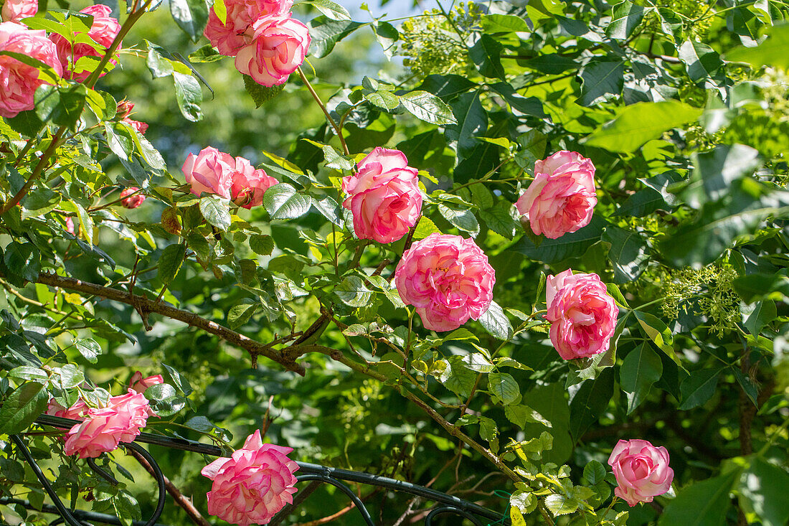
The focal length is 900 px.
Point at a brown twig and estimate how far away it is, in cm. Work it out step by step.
Position in the image: (174, 315)
Endpoints: (41, 273), (302, 367)
Span in pixels = √((302 − 41)² + (367 − 273)²) = 277 px
True span ≈ 23.4 cm
Depth = focal length × true span / span in pixels = 900 × 23.4 / 277 = 76.0 cm
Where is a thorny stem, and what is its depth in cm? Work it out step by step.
Position in the image: (324, 110)
Endpoints: (298, 68), (349, 154)
Span in pixels = √((349 − 298)² + (154 − 68)²) = 100 px
True span ≈ 8.4 cm
Depth = focal length × true span / span in pixels = 900 × 8.4 / 100 = 75.6 cm
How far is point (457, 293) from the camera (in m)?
0.629
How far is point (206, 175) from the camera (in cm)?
68.3
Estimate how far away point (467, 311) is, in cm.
63.2
